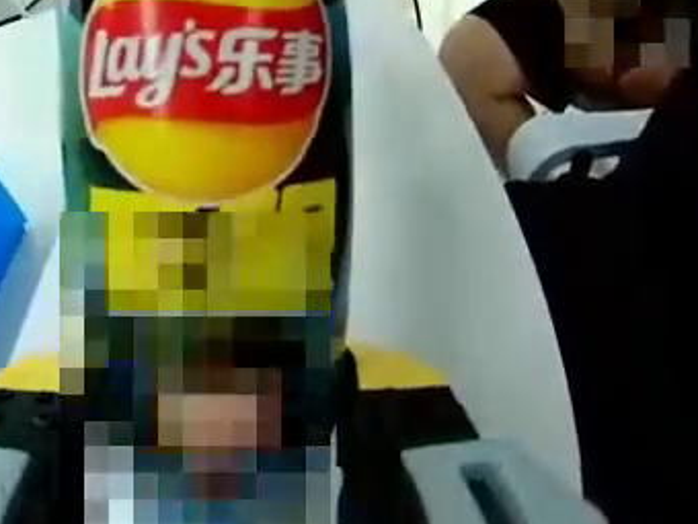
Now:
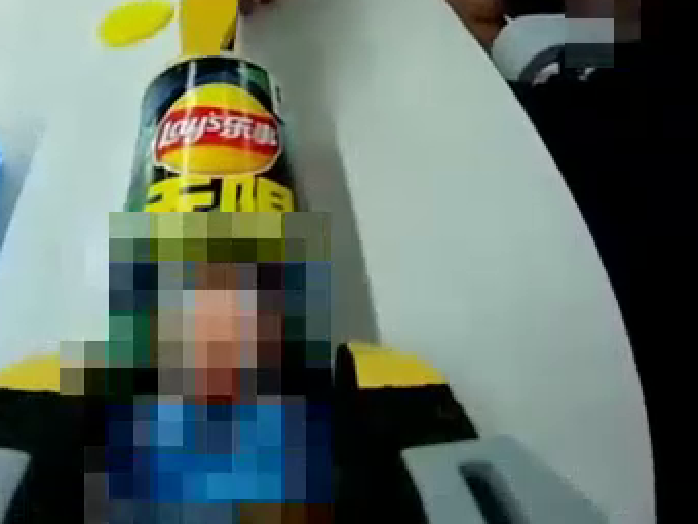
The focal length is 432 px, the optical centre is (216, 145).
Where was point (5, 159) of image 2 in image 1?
[32, 225]
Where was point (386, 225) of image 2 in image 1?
[382, 347]
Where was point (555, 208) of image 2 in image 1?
[537, 342]
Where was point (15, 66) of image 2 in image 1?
[44, 121]
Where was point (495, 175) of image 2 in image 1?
[488, 307]
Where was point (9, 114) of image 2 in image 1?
[36, 174]
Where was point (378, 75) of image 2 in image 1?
[395, 192]
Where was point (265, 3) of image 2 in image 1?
hidden
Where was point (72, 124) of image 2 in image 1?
hidden
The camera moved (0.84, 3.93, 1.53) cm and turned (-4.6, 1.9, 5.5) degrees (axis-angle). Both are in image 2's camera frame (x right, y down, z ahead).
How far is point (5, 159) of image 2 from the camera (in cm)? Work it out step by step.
Same point in image 1: (32, 225)
Lens distortion: too large to triangulate
Depth ~ 29.3 cm
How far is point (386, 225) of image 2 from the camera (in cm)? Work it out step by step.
Same point in image 1: (382, 347)
Lens distortion: too large to triangulate
Depth ~ 17.1 cm
